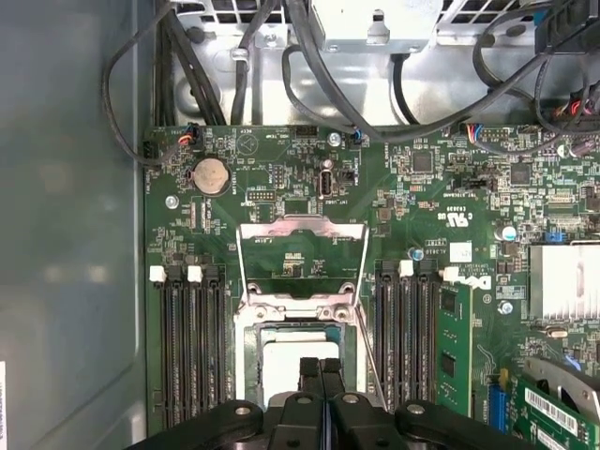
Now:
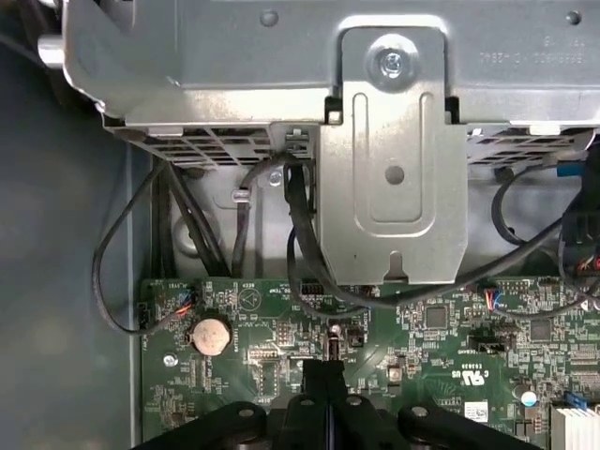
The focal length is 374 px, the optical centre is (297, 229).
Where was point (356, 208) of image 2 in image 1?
out of view
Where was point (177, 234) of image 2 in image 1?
[179, 94]
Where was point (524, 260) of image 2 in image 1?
[505, 117]
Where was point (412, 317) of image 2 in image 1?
[399, 161]
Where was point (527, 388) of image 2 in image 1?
[508, 226]
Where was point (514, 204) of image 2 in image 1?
[495, 65]
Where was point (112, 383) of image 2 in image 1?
[118, 204]
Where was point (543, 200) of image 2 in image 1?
[521, 60]
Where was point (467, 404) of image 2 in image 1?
[452, 245]
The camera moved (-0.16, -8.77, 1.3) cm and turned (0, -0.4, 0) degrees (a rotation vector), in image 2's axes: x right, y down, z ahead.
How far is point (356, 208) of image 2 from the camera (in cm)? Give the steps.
Match in image 1: out of view, so can't triangulate
Depth by eye ≈ 12.1 cm
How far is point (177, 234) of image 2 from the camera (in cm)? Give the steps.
Match in image 1: (179, 94)
Lens distortion: small
With the camera's turn undone = (179, 94) rotated by (0, 0.4, 0) degrees = (182, 94)
Shift in y = 94 - 234 = -140 px
Pixels from centre = 94 - 229 = -135 px
Depth = (focal length · move down - pixels from centre · move ahead) / shift = (374 · (-8.77) - (-135) · 1.3) / (-140) = (-3279.98 - (-175.5)) / (-140) = -3104.48 / (-140) = 22.2 cm
